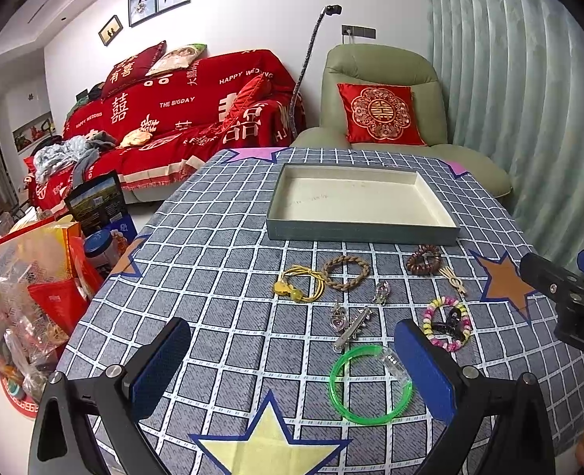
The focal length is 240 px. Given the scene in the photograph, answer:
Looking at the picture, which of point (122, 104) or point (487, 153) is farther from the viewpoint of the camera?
point (122, 104)

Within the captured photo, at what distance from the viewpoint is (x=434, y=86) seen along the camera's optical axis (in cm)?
108.0

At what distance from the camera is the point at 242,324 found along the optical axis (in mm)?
239

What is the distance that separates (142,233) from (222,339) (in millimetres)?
264

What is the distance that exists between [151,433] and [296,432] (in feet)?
0.43

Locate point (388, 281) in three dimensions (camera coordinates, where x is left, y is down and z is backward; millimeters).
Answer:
(-117, 53, -275)

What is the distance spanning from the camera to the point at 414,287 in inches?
10.40

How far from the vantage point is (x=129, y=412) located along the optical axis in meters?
0.04

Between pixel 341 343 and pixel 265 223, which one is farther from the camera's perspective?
pixel 265 223

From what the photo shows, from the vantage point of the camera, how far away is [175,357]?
8.6cm

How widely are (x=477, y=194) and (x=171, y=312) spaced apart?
65.6cm

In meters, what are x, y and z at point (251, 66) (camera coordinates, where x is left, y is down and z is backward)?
(0.270, -1.170, -1.346)

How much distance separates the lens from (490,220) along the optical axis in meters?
0.38

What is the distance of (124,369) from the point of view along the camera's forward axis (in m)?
0.06

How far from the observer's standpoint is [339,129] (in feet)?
3.89

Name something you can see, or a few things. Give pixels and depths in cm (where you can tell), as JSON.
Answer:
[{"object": "green bangle", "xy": [370, 384]}, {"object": "braided tan bracelet", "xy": [346, 272]}, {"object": "table", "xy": [210, 256], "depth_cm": 32.2}, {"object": "red sofa", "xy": [178, 118], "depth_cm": 148.7}, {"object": "brown bead bracelet", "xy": [424, 259]}, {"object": "pastel bead bracelet", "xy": [448, 329]}]

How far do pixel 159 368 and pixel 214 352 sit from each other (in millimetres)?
156
